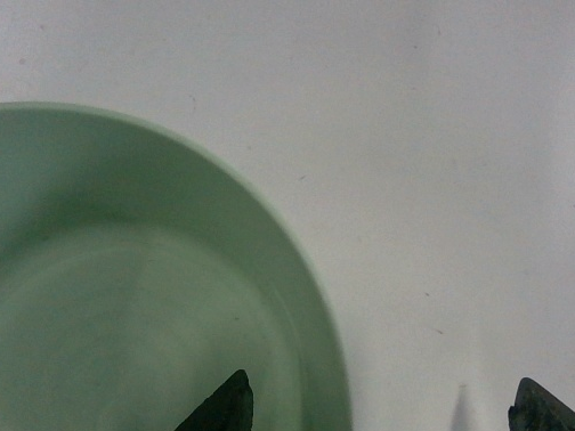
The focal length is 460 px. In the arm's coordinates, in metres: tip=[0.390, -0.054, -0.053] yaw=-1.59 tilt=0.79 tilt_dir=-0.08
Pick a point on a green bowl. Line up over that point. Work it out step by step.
Green bowl: at (131, 278)
Where the gripper would land: (368, 389)
Offset right in the picture: about -0.065 m
Offset up in the picture: about 0.028 m
Picture right, in the arm's axes = (cos(yaw), sin(yaw)) = (cos(-1.59), sin(-1.59)) = (-0.019, -1.000)
Picture up, in the arm's axes = (-sin(yaw), cos(yaw)) = (1.000, -0.019)
Move = offset right * picture right + offset up * picture up = -0.065 * (-0.019, -1.000) + 0.028 * (1.000, -0.019) = (0.029, 0.064) m
Goal = tip + move = (0.390, -0.054) + (0.029, 0.064) = (0.419, 0.010) m
Length of the move = sqrt(0.029^2 + 0.064^2) = 0.070 m
Lined up before the move (within 0.02 m)? 0.070 >= 0.02, so no
